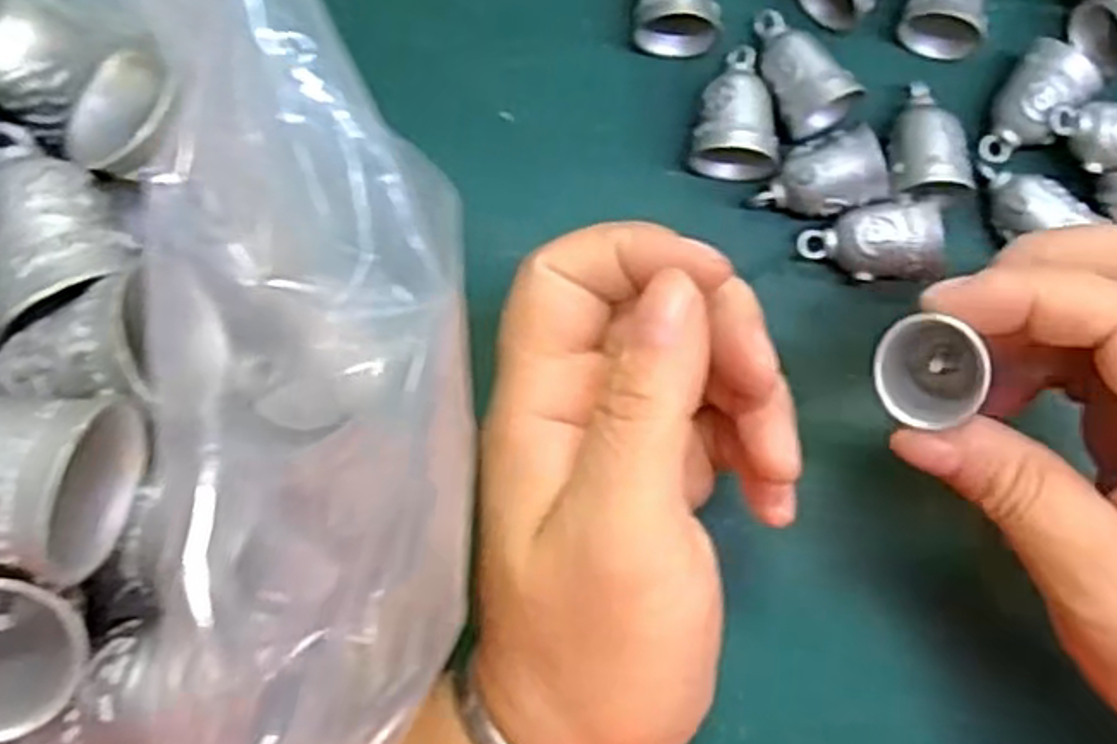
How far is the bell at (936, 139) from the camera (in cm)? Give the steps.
Edges: (923, 82), (923, 194)
Actual span ~ 3.3 cm
Span in pixels = 194 - 82 = 112 px
Focal length ~ 1060 px
Distance from the camera = focal length * actual span / span in pixels = 1060 * 3.3 / 112 = 31.2 cm
